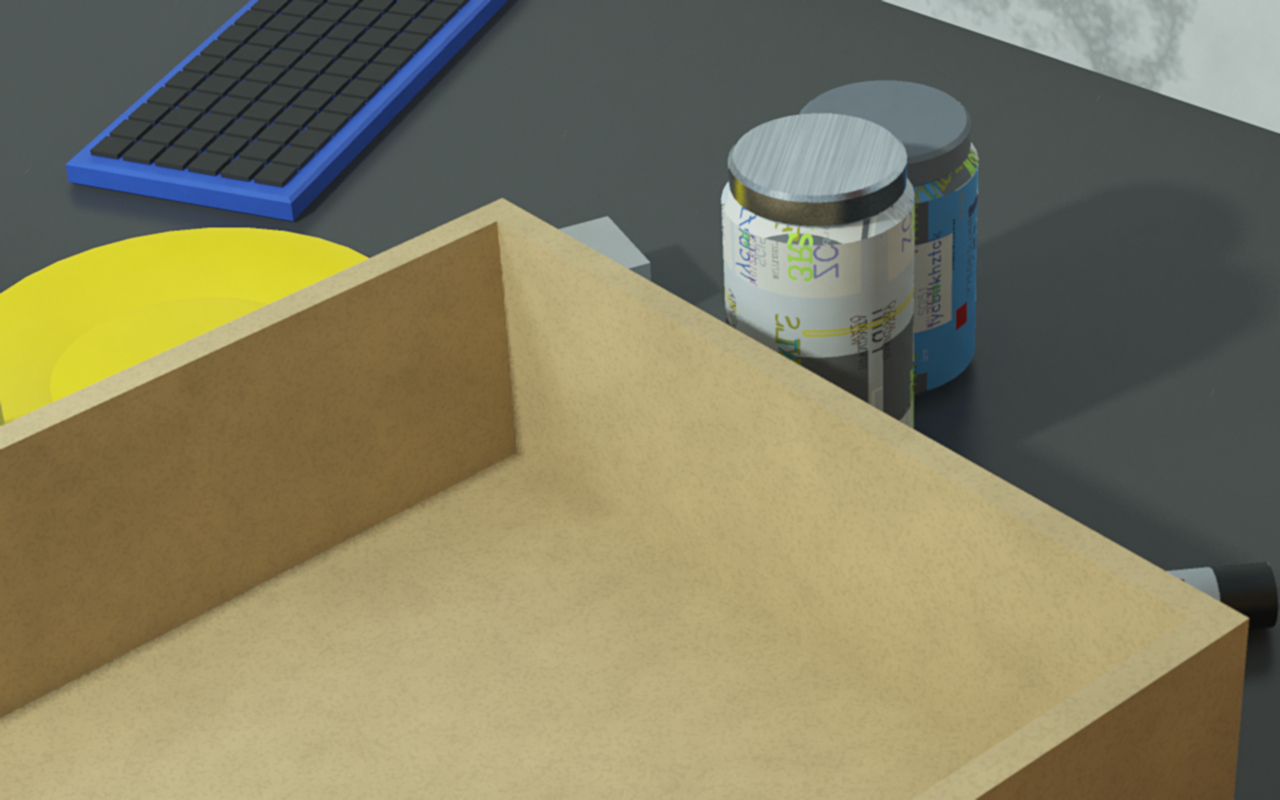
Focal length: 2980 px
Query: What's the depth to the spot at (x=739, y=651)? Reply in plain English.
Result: Around 3.9 ft.
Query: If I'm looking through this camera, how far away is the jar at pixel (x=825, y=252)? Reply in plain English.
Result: 3.9 ft from the camera.
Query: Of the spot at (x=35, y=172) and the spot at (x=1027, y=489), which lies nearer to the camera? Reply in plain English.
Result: Going with the spot at (x=1027, y=489).
